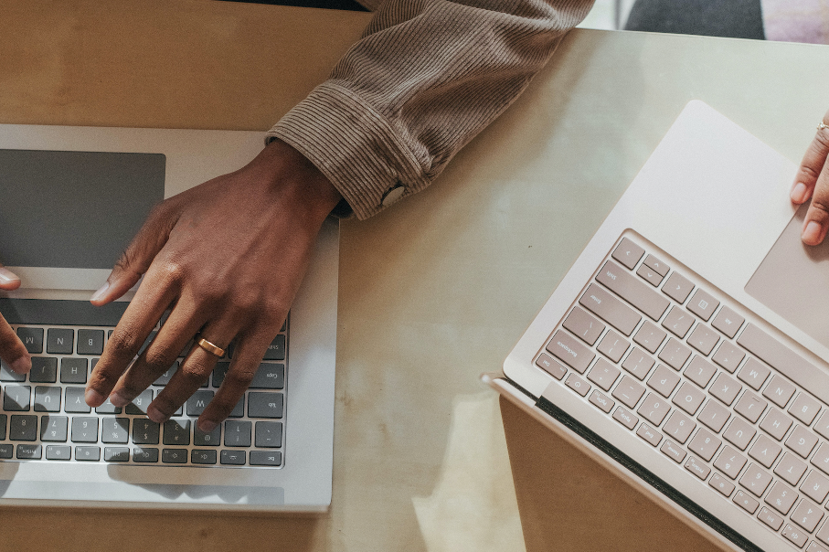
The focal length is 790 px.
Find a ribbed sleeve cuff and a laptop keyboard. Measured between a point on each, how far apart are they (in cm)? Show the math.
Ribbed sleeve cuff: pixel (350, 147), depth ≈ 49.5 cm
Laptop keyboard: pixel (60, 402), depth ≈ 47.7 cm
Gap in the image plane ≈ 23.7 cm
Depth gap = 49.5 − 47.7 = 1.8 cm
Straight-line distance = √(gap in the image plane² + depth gap²) = √(23.7² + 1.8²) = 23.8 cm
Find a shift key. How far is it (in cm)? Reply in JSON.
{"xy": [632, 290], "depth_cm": 47.8}
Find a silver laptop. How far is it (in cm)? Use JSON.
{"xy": [66, 340], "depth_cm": 48.2}
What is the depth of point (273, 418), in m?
0.484
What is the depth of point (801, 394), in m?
0.464
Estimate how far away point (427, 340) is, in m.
0.514
